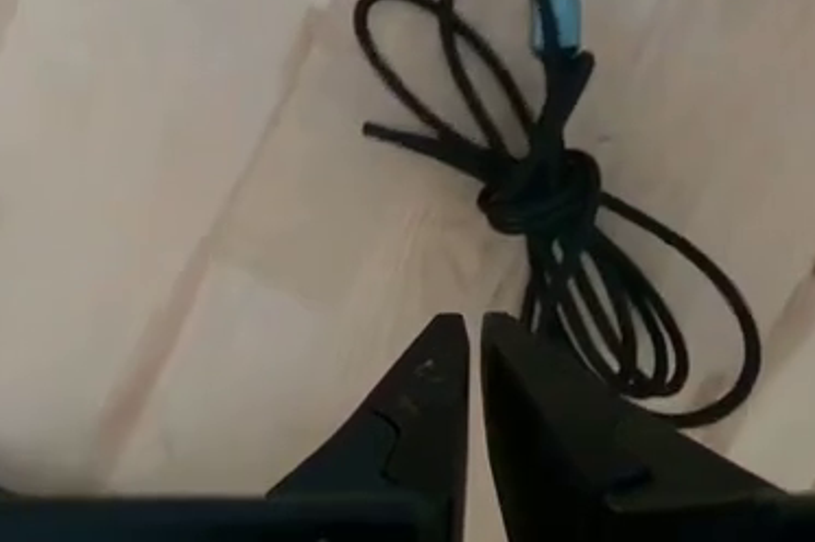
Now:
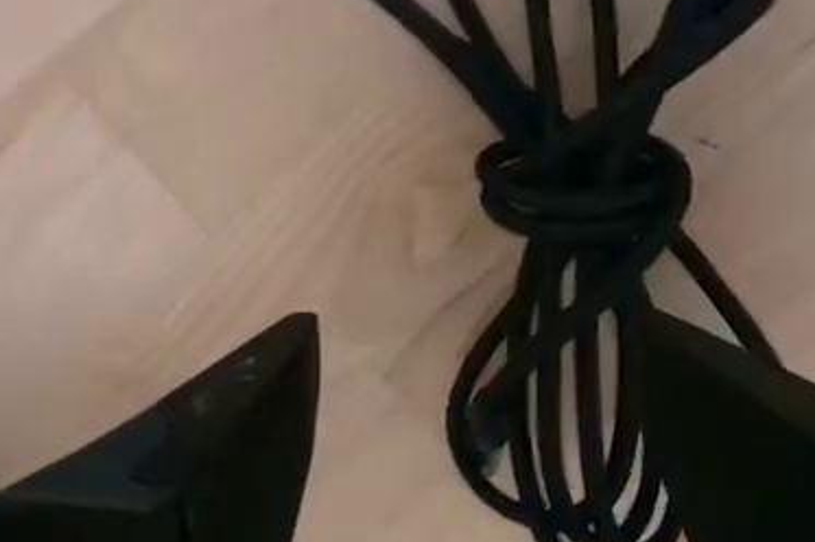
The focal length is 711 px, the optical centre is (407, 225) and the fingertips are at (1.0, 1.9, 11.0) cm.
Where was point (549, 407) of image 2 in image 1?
[575, 320]
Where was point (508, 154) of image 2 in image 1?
[492, 191]
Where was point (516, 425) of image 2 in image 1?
[563, 338]
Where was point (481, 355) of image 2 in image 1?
[528, 312]
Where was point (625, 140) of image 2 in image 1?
[554, 159]
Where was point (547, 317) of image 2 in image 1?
[553, 272]
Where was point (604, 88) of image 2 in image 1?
[530, 133]
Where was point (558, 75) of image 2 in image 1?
[500, 135]
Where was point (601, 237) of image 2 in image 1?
[563, 217]
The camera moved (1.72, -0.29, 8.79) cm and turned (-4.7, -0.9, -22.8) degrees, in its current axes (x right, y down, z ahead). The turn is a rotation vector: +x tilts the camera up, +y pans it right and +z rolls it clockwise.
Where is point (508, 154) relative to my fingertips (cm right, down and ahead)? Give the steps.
Same point in image 1: (492, 191)
Lens distortion: small
Without the rotation = (492, 191) rotated by (4.7, 0.9, 22.8) degrees = (522, 172)
Disparity in y = 172 − 154 = 18 px
Pixels from centre = 172 − 225 = -53 px
Depth = (focal length × move down − pixels from centre × move ahead) ÷ disparity = (711 × (-0.29) − (-53) × 8.79) ÷ 18 = (-206.19 − (-465.87)) ÷ 18 = 259.68 ÷ 18 = 14.4 cm
Right of the camera = (x − centre x) × depth ÷ focal length = (508 − 407) × 14.4 ÷ 711 = 2.0 cm
Down from the camera = (y − centre y) × depth ÷ focal length = (154 − 225) × 14.4 ÷ 711 = -1.4 cm
Offset = (right, down, depth) − fingertips = (2.0, -1.4, 14.4) − (1.0, 1.9, 11.0) = (1.0, -3.3, 3.4) cm
Between the fingers? no
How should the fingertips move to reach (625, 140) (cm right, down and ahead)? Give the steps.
Same point in image 1: (554, 159)
Lens distortion: small
Without the rotation = (554, 159) rotated by (4.7, 0.9, 22.8) degrees = (592, 166)
Disparity in x = 592 − 625 = -33 px
Pixels from centre = 592 − 407 = 185 px
Depth = (focal length × move right − pixels from centre × move ahead) ÷ disparity = (711 × 1.72 − 185 × 8.79) ÷ (-33) = (1222.92 − 1626.15) ÷ (-33) = -403.23 ÷ (-33) = 12.2 cm
Right of the camera = (x − centre x) × depth ÷ focal length = (625 − 407) × 12.2 ÷ 711 = 3.7 cm
Down from the camera = (y − centre y) × depth ÷ focal length = (140 − 225) × 12.2 ÷ 711 = -1.5 cm
Offset = (right, down, depth) − fingertips = (3.7, -1.5, 12.2) − (1.0, 1.9, 11.0) = (2.7, -3.4, 1.2) cm
Between the fingers? no
